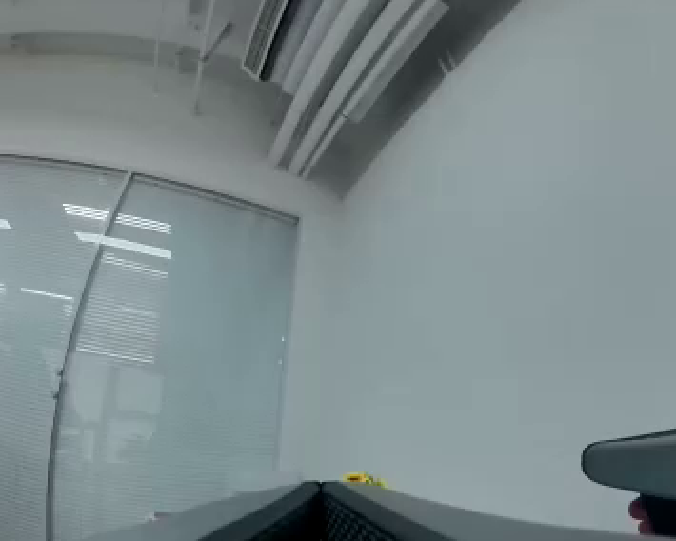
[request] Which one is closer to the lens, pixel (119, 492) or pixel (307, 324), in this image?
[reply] pixel (119, 492)
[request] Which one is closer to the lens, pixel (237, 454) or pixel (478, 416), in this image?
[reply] pixel (478, 416)
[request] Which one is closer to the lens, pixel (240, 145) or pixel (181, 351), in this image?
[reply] pixel (181, 351)
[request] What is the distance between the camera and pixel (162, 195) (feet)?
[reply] 5.2
